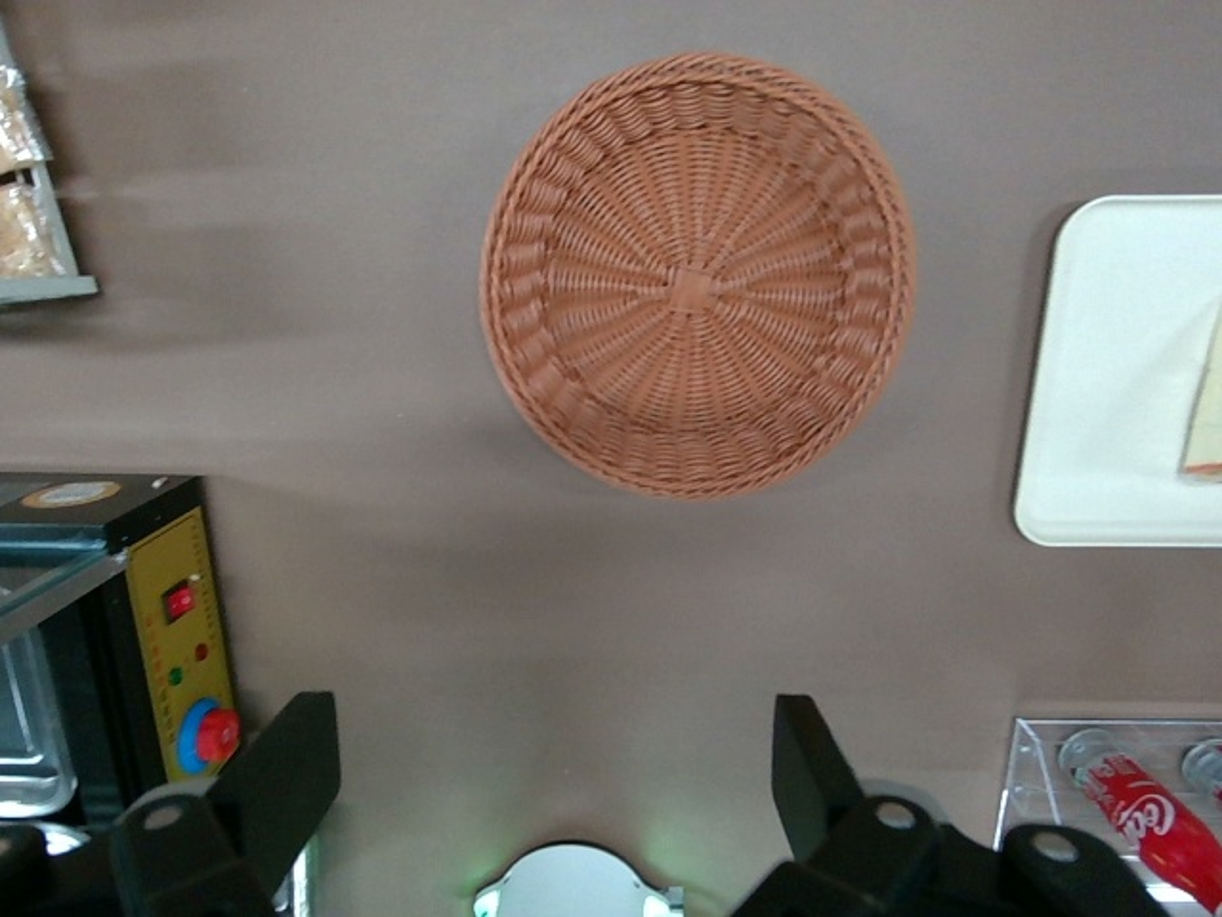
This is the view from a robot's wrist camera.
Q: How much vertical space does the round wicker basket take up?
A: 2.3 inches.
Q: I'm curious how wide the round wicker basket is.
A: 11.3 inches.
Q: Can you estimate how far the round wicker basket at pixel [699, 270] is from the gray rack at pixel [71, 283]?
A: 18.2 inches.
